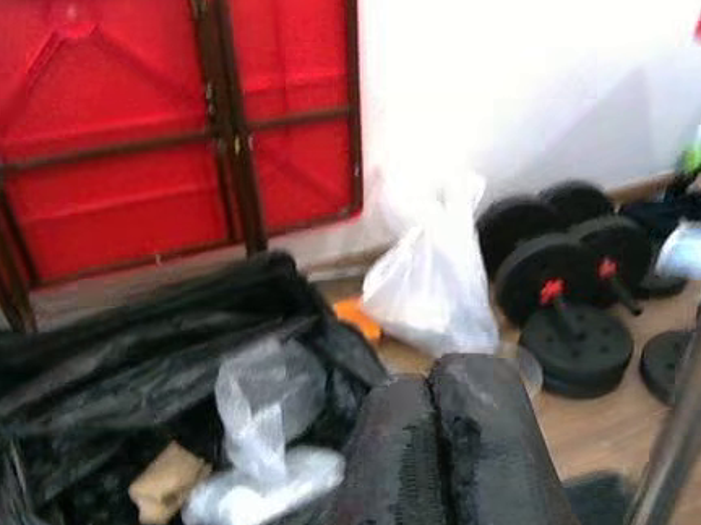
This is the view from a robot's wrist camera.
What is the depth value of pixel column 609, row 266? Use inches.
47.9 in
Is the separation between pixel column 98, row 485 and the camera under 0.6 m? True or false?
false
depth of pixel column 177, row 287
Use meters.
0.905 m
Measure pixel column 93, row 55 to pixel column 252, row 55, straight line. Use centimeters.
22.8 cm
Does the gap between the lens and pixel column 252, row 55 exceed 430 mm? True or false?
true
